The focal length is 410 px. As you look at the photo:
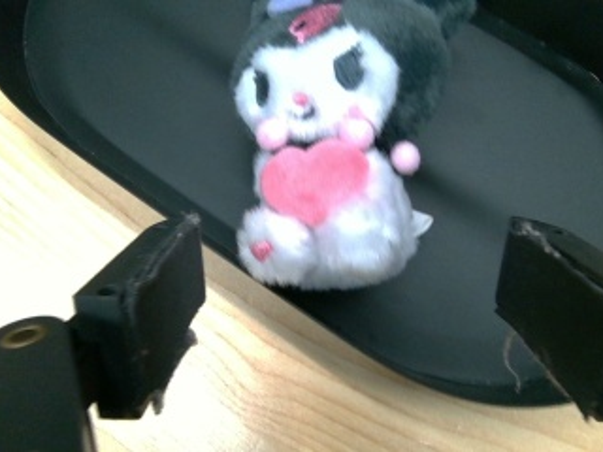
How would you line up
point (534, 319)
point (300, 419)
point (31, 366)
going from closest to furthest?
point (31, 366)
point (534, 319)
point (300, 419)

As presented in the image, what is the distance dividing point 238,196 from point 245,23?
0.265 feet

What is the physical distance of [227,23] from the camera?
0.608ft

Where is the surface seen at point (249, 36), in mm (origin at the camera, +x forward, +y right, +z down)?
(143, -18, -66)

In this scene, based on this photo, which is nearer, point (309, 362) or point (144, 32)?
point (309, 362)

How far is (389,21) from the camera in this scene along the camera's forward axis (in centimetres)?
11.9

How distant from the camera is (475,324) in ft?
0.51

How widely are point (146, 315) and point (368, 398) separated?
10.9 centimetres

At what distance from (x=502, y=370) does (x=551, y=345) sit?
3.28 inches

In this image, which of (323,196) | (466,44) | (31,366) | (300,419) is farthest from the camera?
(466,44)

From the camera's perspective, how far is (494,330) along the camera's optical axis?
0.505 feet

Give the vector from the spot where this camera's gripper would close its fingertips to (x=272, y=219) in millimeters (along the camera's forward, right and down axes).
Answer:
(7, -22, -8)

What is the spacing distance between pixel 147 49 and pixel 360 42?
0.11 meters

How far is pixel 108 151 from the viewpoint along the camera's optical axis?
176mm

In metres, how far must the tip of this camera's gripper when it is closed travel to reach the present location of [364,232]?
0.006

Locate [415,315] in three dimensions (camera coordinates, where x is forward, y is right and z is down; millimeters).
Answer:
(157, 44, 35)

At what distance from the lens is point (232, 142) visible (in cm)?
17.4

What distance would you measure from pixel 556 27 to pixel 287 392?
18.3 cm

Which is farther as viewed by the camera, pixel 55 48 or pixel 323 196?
pixel 55 48

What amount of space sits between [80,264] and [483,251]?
6.36 inches

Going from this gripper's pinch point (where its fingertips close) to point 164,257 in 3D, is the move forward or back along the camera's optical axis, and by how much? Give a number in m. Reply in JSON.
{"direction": "back", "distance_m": 0.033}

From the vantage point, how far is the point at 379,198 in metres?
0.12

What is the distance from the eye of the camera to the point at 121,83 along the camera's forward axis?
0.18 meters

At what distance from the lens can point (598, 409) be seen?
2.60 inches

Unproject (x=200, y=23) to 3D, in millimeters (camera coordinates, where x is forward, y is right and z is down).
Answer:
(186, -45, -91)

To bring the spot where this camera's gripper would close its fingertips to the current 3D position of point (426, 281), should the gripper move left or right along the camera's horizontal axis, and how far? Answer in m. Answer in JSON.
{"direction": "right", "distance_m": 0.036}

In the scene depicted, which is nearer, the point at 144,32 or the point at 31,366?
the point at 31,366
